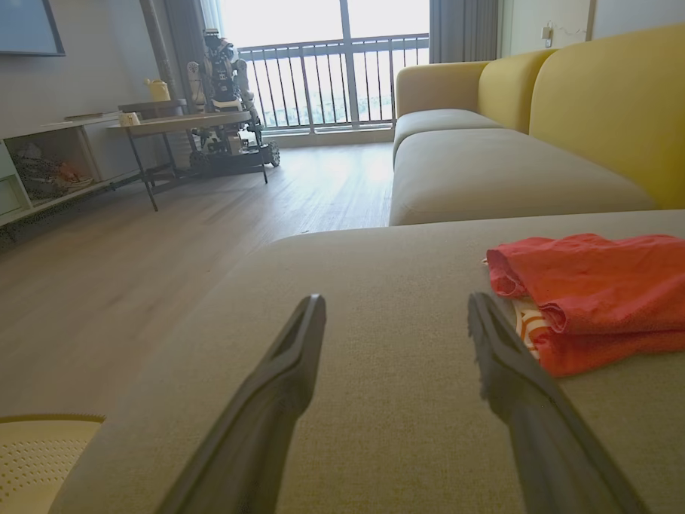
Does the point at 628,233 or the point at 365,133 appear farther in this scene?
the point at 365,133

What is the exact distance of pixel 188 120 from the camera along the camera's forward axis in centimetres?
230.9

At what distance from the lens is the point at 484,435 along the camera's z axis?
22.8cm

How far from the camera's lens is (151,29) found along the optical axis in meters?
3.157

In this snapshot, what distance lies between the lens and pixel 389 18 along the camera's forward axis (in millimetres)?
3611

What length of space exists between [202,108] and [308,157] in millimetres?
894

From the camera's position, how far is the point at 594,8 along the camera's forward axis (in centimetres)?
157.2

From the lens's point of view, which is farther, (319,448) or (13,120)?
(13,120)

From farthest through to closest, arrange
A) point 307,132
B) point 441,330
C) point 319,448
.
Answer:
point 307,132 > point 441,330 > point 319,448

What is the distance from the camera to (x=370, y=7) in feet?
11.829

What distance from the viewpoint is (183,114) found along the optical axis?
2992mm

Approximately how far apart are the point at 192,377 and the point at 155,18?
12.185ft

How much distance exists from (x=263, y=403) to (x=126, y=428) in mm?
290

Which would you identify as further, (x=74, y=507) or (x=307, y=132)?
(x=307, y=132)

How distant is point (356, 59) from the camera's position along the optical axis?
3801 millimetres

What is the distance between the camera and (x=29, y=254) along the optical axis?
72.67 inches

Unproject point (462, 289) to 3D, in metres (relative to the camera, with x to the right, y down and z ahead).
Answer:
(0.122, 0.032, 0.363)

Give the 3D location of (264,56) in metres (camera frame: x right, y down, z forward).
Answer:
(-0.776, -2.029, 3.908)

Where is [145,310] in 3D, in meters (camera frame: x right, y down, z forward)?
(-0.619, 0.172, 1.244)

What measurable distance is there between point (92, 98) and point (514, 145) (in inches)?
112.42

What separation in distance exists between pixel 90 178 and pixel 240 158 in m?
0.987

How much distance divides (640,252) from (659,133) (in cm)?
68.0

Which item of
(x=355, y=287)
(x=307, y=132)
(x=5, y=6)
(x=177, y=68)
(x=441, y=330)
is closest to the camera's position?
(x=441, y=330)
